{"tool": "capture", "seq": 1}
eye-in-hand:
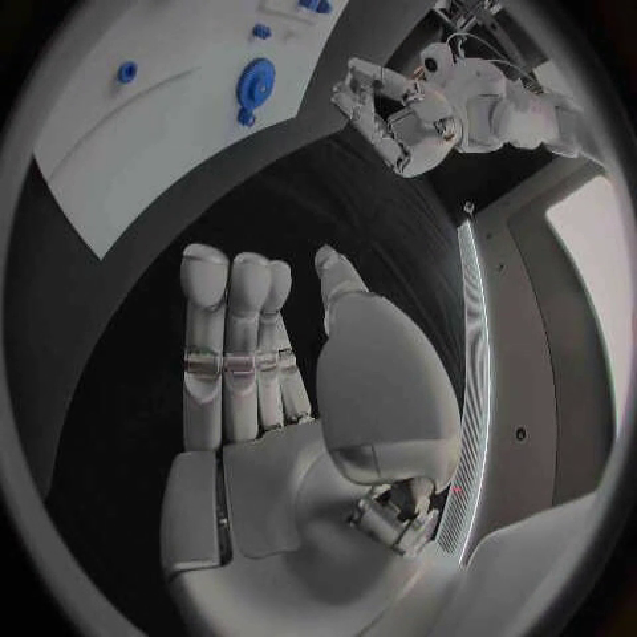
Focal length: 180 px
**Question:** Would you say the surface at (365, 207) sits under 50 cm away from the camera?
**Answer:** No.

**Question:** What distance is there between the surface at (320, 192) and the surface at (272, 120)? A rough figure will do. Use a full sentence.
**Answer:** Taking depth into account, the surface at (320, 192) and the surface at (272, 120) are 69 cm apart.

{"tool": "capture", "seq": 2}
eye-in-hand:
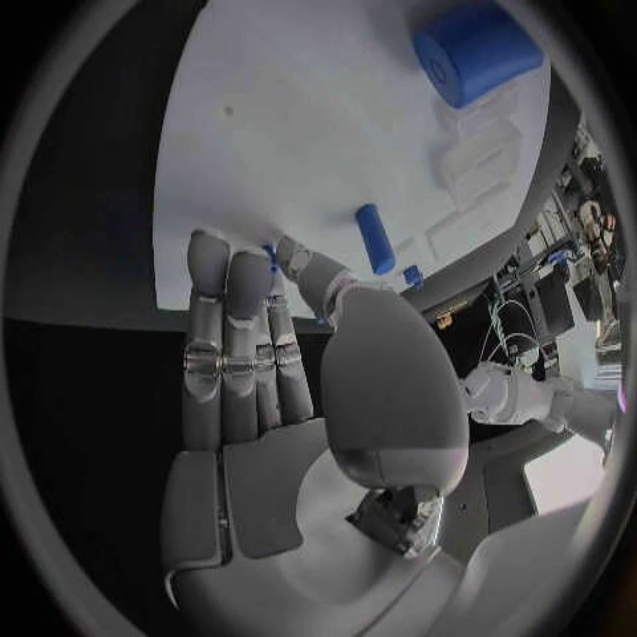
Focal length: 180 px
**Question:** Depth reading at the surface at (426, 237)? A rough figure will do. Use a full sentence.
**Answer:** The surface at (426, 237) sits 17 cm from the camera.

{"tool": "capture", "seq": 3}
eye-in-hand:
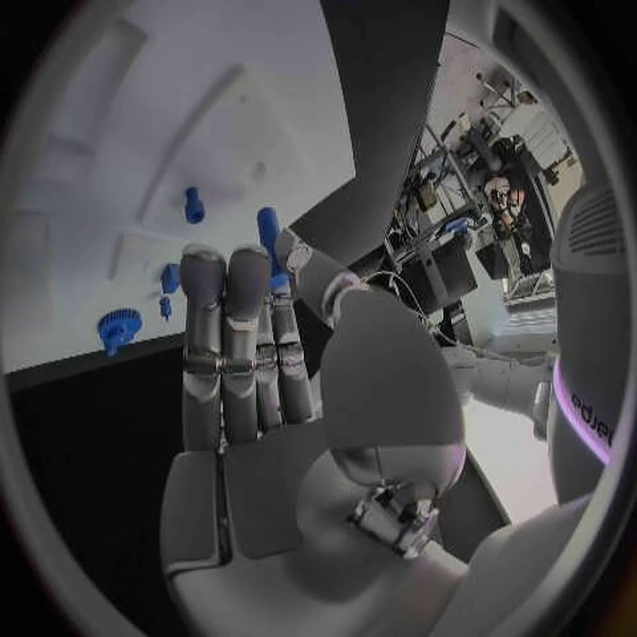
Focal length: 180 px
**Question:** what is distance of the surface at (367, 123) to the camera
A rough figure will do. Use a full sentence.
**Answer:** The distance from the camera to the surface at (367, 123) is 13 cm.

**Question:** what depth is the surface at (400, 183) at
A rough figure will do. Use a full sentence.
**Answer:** The distance from the camera to the surface at (400, 183) is 26 cm.

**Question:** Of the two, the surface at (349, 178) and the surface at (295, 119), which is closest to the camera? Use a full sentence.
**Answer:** For the surface at (349, 178) versus the surface at (295, 119), closer to the camera is the surface at (295, 119).

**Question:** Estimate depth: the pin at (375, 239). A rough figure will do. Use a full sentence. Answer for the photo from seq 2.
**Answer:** The pin at (375, 239) is at a depth of 10 cm.

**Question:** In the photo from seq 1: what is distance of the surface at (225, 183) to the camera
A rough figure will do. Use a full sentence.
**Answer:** The estimated depth of the surface at (225, 183) from the camera is 25 cm.

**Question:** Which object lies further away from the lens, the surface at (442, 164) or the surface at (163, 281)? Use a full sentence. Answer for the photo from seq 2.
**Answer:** In terms of distance to the camera, between the surface at (442, 164) and the surface at (163, 281) the larger belongs to the surface at (163, 281).

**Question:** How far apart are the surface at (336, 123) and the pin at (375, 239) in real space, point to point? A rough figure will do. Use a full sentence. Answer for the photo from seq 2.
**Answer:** A straight line from the surface at (336, 123) to the pin at (375, 239) would be 6 cm long.

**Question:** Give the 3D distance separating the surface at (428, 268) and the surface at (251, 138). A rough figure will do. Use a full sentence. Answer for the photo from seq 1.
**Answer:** The 3D distance between the surface at (428, 268) and the surface at (251, 138) comes to 154 cm.

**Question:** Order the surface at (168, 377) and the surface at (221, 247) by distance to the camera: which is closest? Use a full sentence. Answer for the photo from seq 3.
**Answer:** Weighing the surface at (168, 377) against the surface at (221, 247) for camera distance, the nearer is the surface at (221, 247).

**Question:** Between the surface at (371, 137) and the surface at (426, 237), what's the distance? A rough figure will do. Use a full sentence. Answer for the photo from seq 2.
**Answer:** Going straight from the surface at (371, 137) to the surface at (426, 237) covers 14 cm.

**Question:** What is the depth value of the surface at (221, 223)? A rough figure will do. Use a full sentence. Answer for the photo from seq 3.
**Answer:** The range from the camera to the surface at (221, 223) is 15 cm.

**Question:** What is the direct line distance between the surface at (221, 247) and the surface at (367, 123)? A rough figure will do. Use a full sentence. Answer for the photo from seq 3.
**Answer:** The segment joining the surface at (221, 247) and the surface at (367, 123) has a length of 19 cm.

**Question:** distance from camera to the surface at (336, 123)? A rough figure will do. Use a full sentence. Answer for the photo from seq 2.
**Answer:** The range from the camera to the surface at (336, 123) is 7 cm.

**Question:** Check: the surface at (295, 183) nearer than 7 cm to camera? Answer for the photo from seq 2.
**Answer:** No.

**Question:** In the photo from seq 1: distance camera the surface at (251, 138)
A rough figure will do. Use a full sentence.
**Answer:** The estimated depth of the surface at (251, 138) from the camera is 23 cm.

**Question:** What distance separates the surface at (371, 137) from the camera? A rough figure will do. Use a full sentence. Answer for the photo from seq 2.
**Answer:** Relative to the camera, the surface at (371, 137) sits at a depth of 8 cm.

